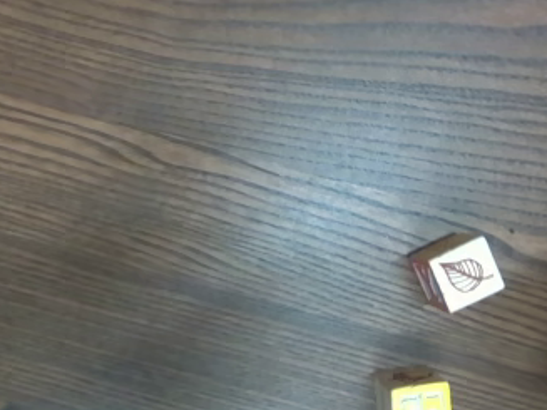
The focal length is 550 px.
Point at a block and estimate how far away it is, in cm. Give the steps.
Location: (454, 265)
Edge pixels: (422, 287), (492, 255)
Apparent size = √((492 − 422)² + (287 − 255)²) = 77 px
Physical size ≈ 3.7 cm
Depth = focal length × physical size ÷ apparent size = 550 × 3.7 ÷ 77 = 26.4 cm
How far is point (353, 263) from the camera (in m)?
0.30
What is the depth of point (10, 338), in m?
0.30
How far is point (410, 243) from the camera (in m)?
0.30
